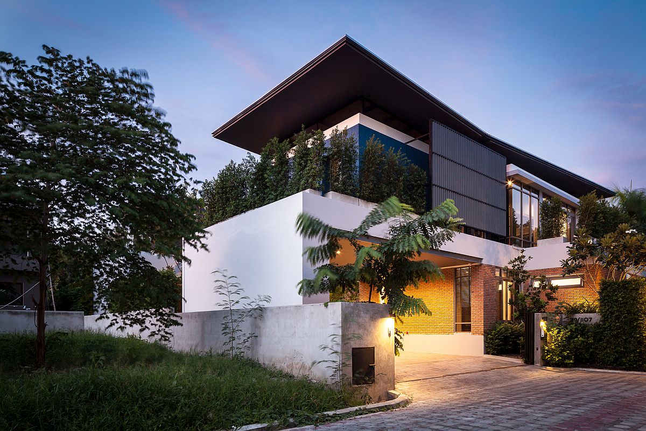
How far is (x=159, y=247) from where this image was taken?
9234mm

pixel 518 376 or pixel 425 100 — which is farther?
pixel 425 100

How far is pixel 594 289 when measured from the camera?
15.6 m

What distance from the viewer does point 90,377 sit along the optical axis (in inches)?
240

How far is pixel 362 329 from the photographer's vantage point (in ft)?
26.9

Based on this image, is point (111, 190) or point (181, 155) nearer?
point (111, 190)

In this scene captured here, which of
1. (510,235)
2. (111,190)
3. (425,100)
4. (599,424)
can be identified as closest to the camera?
(599,424)

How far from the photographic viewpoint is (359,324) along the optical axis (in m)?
8.19

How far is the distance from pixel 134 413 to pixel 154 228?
487cm

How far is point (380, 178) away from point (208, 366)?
759 cm

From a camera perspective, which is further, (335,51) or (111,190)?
(335,51)

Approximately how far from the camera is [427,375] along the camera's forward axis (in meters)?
11.4

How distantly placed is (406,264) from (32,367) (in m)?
7.38

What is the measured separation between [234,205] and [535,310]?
1016cm

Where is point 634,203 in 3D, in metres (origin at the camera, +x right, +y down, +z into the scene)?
(14.40, -0.54, 22.08)

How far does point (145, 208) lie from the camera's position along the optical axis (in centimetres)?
939

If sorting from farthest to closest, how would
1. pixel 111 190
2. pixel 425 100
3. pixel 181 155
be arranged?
pixel 425 100 → pixel 181 155 → pixel 111 190

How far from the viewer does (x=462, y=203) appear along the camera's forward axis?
1642cm

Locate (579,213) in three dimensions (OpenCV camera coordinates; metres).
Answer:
(11.17, -0.08, 20.78)

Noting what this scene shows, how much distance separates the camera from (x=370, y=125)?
15.8 m

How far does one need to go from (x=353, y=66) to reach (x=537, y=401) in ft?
33.1

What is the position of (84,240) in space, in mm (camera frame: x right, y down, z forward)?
(-4546, 478, 9109)

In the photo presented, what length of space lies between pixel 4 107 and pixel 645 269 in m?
18.7
